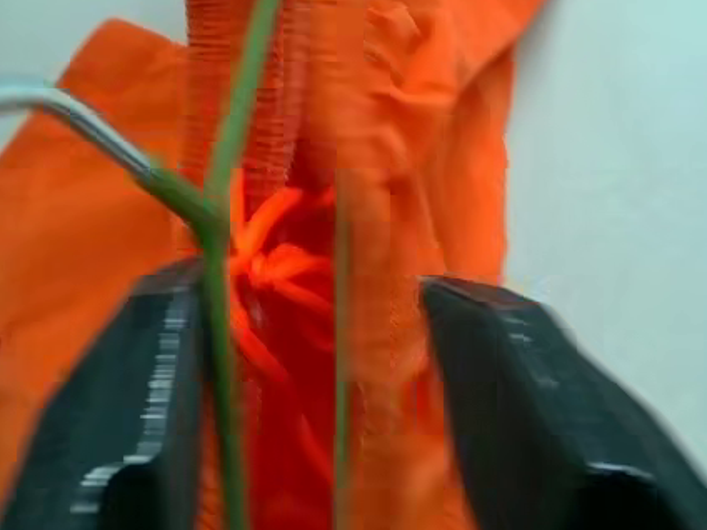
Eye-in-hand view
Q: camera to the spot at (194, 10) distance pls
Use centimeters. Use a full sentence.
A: Seen from the camera, the spot at (194, 10) lies at a depth of 13.9 cm.
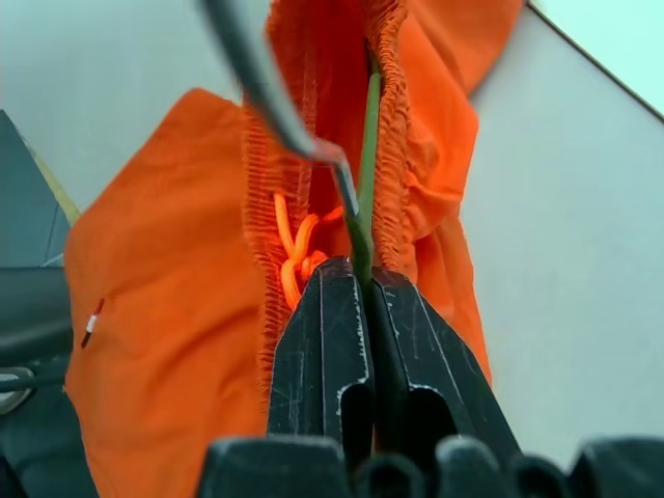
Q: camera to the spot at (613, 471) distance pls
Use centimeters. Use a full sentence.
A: Seen from the camera, the spot at (613, 471) lies at a depth of 4.4 cm.
